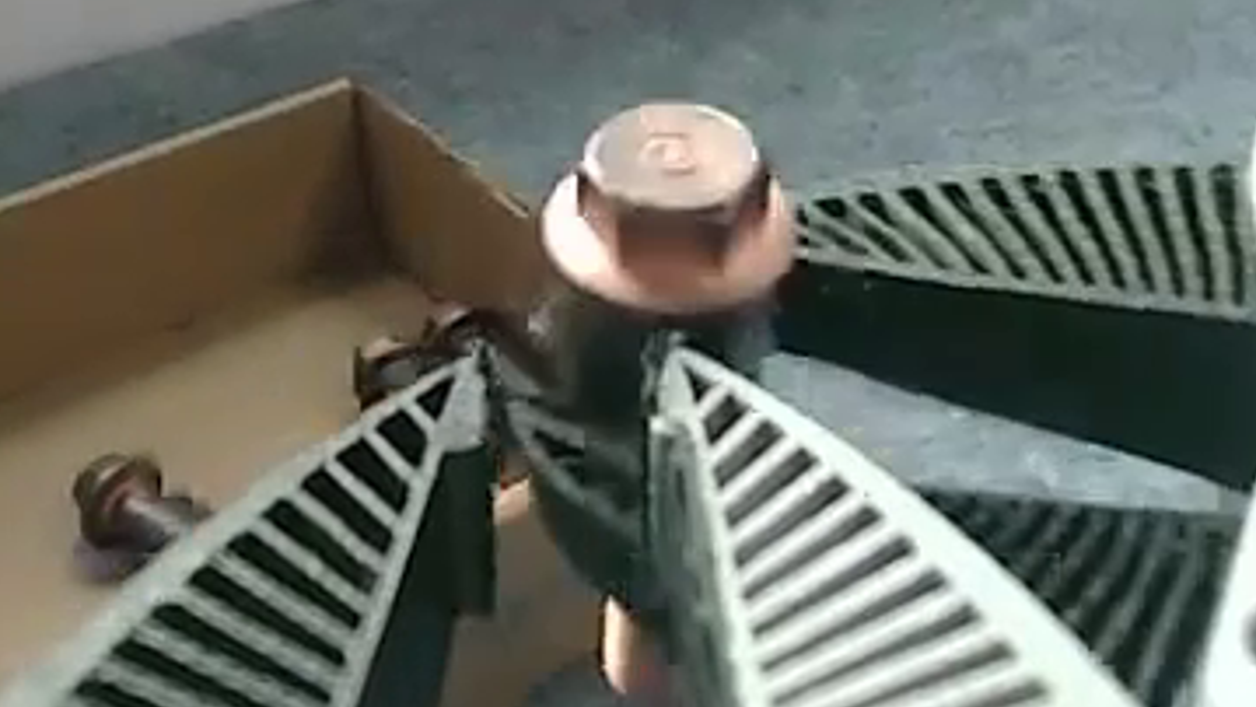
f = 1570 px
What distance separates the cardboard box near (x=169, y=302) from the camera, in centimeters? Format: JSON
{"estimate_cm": 38.6}
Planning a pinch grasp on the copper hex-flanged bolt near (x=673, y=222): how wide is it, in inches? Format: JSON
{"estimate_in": 0.8}
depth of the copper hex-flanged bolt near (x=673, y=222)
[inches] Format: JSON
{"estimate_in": 4.9}
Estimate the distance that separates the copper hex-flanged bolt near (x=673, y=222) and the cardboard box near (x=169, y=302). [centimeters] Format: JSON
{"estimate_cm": 28.4}
